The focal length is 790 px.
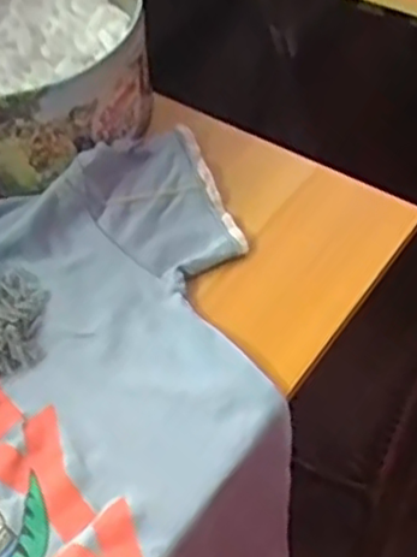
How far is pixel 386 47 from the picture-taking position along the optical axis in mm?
845

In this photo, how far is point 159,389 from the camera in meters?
0.394

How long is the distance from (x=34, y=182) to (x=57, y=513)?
8.53 inches

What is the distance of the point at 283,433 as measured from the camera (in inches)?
15.46

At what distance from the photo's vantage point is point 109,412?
0.385m

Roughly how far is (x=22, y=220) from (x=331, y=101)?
59.3 centimetres

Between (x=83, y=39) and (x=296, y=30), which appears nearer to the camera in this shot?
(x=83, y=39)

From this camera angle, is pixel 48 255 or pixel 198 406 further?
pixel 48 255

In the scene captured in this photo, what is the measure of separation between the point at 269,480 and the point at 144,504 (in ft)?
0.259

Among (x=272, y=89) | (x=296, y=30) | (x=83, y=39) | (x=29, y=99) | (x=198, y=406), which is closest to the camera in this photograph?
(x=198, y=406)

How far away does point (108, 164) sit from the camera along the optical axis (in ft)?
1.626

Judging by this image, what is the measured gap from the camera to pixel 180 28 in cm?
104.0

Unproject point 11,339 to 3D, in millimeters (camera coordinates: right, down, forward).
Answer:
(-102, 31, 400)

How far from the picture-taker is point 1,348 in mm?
396

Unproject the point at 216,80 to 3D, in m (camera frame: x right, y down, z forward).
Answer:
(0.010, -0.258, 1.070)

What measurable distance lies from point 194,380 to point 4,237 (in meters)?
0.142

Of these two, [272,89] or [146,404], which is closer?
[146,404]

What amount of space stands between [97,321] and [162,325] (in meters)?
0.036

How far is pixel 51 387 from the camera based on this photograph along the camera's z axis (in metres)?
0.391

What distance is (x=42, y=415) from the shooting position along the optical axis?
1.242 ft

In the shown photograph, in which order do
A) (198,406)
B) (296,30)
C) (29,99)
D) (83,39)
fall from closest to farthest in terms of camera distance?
(198,406) → (29,99) → (83,39) → (296,30)

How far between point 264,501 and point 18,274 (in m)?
0.185

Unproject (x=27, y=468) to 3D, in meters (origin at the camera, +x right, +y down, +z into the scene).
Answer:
(-0.085, 0.089, 0.359)
